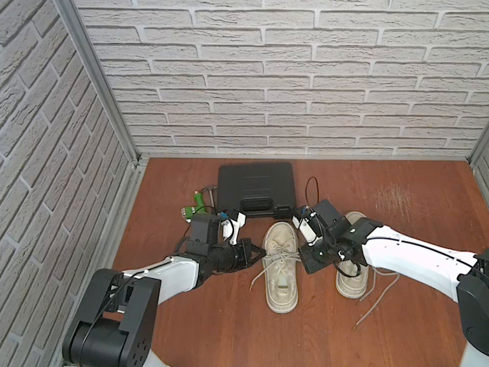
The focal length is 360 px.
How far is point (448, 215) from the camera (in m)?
1.087
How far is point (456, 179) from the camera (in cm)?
118.7
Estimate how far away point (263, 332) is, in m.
0.864
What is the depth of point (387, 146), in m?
1.243
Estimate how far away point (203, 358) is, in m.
0.831
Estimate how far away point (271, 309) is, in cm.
88.6
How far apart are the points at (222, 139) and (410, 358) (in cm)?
85.5
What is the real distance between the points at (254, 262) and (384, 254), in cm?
36.2
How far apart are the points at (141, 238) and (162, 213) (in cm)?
9.9
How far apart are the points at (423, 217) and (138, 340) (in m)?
0.874
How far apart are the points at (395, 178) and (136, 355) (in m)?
0.941
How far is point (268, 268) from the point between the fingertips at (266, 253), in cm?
3.8
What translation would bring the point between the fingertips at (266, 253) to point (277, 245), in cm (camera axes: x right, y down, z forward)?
2.7, -1.5, 4.3
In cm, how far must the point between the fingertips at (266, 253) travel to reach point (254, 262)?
6.4
